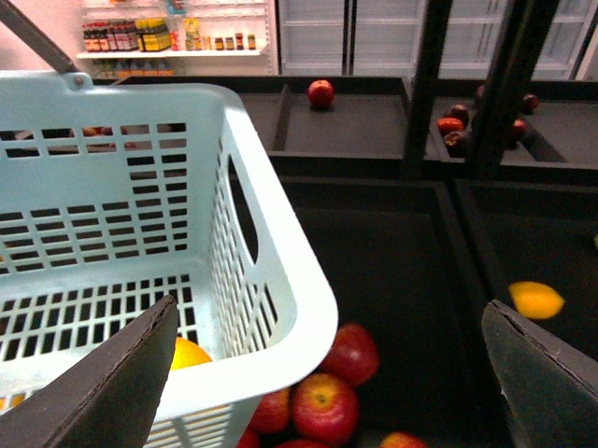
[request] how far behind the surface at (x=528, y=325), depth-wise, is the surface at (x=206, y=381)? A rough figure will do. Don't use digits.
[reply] forty-three millimetres
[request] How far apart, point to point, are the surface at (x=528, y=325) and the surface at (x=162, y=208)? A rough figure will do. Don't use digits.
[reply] three hundred twenty-nine millimetres
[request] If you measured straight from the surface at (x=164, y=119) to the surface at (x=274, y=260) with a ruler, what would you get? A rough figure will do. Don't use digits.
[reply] one hundred ninety-three millimetres
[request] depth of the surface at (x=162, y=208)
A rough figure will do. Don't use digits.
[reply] three hundred fifty-five millimetres
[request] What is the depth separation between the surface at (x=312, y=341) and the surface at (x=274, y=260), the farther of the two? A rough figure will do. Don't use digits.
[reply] forty-four millimetres
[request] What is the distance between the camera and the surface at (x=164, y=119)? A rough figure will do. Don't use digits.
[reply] three hundred twelve millimetres
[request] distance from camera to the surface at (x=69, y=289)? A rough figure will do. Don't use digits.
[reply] three hundred seventy-three millimetres
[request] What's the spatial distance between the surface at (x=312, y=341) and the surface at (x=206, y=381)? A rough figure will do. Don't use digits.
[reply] forty-one millimetres
